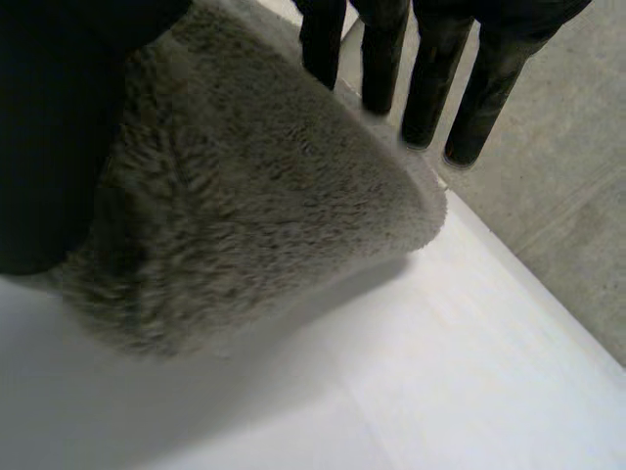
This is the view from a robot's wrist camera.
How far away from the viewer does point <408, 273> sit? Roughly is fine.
24 centimeters.
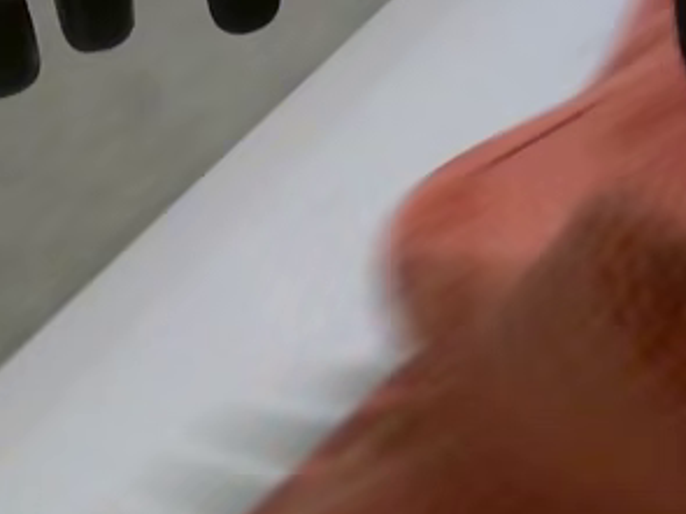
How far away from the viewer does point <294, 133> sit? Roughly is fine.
56 centimeters.
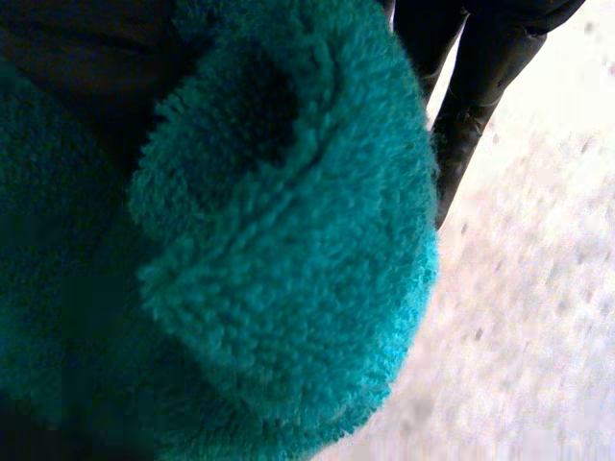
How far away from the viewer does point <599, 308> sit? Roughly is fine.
46 centimeters.
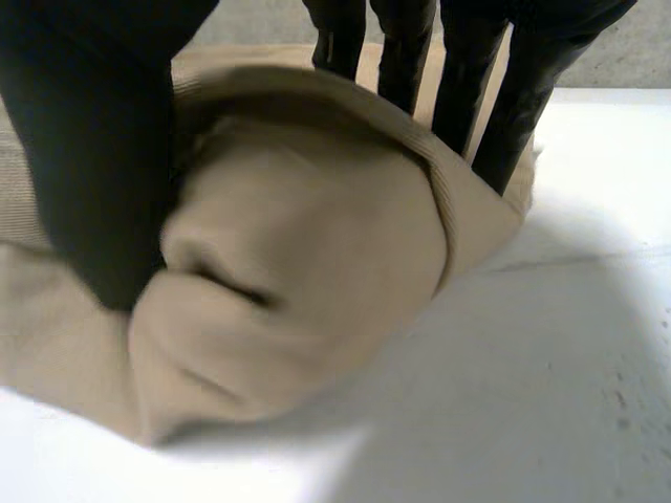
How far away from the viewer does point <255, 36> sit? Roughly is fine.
76 centimeters.
